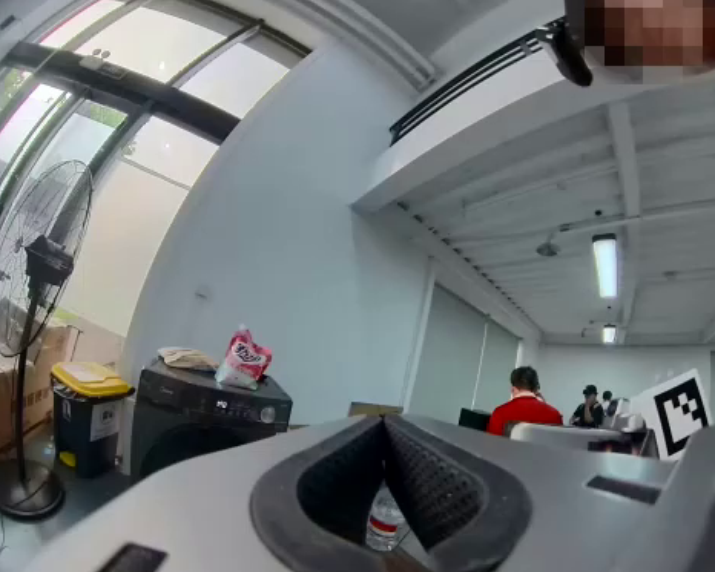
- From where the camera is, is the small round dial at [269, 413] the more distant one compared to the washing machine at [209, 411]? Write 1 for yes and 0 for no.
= 1
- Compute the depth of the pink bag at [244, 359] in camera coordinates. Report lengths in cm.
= 91.8
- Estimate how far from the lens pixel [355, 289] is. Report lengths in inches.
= 80.3
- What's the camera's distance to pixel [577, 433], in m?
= 0.113
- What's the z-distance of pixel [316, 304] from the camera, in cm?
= 182.6
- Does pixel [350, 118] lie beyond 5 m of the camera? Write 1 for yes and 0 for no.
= 0
